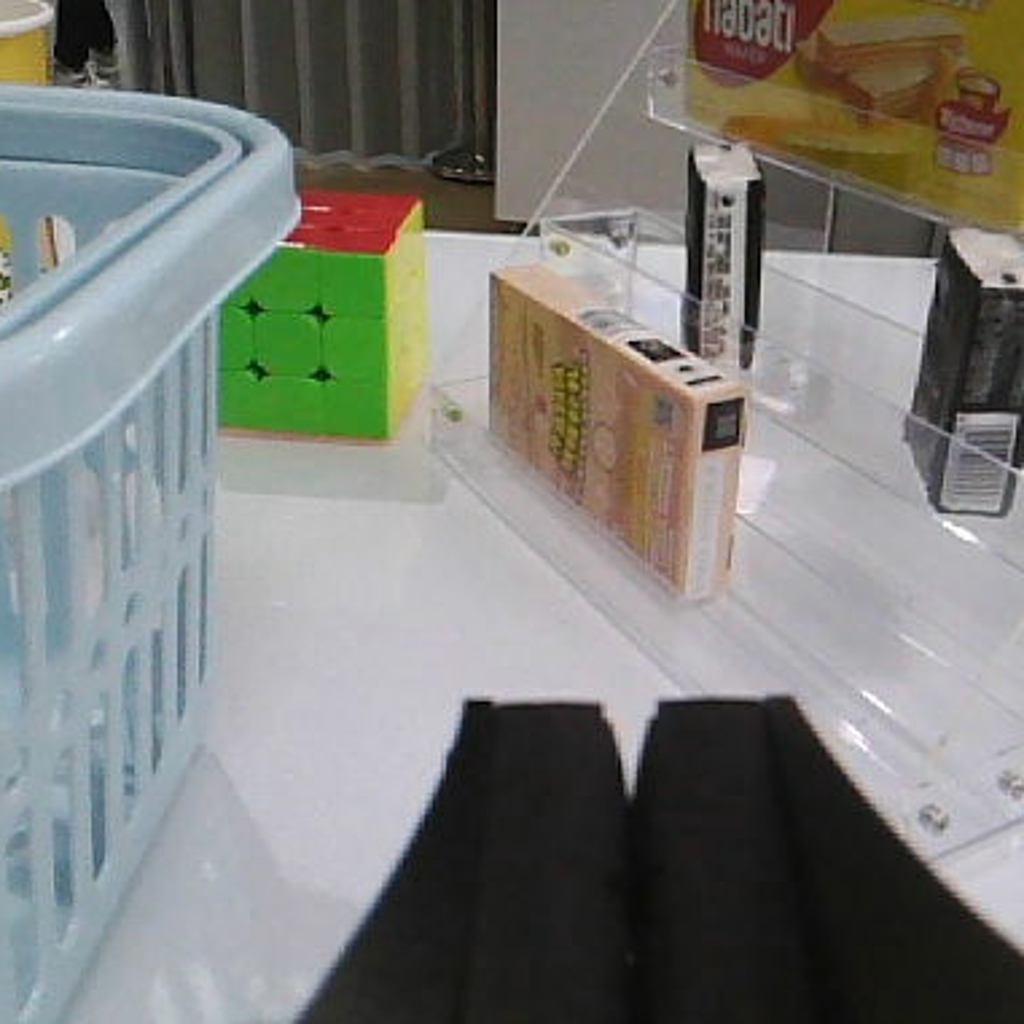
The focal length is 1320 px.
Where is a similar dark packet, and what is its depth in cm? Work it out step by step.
Location: (724, 245)
Endpoints: (685, 254), (760, 258)
Apparent size = √((760 − 685)² + (258 − 254)²) = 75 px
Actual size ≈ 2.8 cm
Depth = focal length × actual size ÷ apparent size = 1320 × 2.8 ÷ 75 = 49.3 cm
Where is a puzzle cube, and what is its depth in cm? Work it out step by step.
Location: (326, 313)
Endpoints: (325, 192), (325, 439)
Apparent size = 439 − 192 = 247 px
Actual size ≈ 11.8 cm
Depth = focal length × actual size ÷ apparent size = 1320 × 11.8 ÷ 247 = 63.1 cm
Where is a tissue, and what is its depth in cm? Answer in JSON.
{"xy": [979, 372], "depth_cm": 38.4}
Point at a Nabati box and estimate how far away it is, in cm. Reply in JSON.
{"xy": [912, 17], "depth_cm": 45.3}
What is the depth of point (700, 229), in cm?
49.0
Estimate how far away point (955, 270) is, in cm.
39.8
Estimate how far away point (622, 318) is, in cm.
51.8
